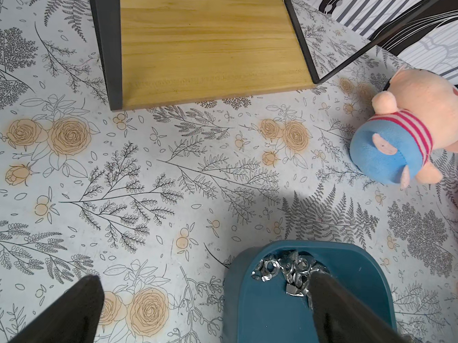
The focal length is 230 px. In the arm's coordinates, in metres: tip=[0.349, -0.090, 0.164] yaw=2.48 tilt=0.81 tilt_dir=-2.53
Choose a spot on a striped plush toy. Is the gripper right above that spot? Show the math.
Striped plush toy: at (421, 121)
Where the gripper would land: (156, 249)
Gap right in the picture ~ 0.330 m
Gap up in the picture ~ 0.144 m
Picture right, in the arm's axes = (cos(yaw), sin(yaw)) = (cos(2.48), sin(2.48)) = (-0.789, 0.614)
Picture up, in the arm's axes = (-sin(yaw), cos(yaw)) = (-0.614, -0.789)
Move = gap right * picture right + gap up * picture up = 0.330 * (-0.789, 0.614) + 0.144 * (-0.614, -0.789) = (-0.349, 0.089) m
Goal = tip + move = (0.349, -0.090) + (-0.349, 0.089) = (0.000, -0.001) m
Distance to move = sqrt((-0.349)**2 + 0.089**2) = 0.360 m
Lined up (within 0.02 m)? 0.360 >= 0.02, so no
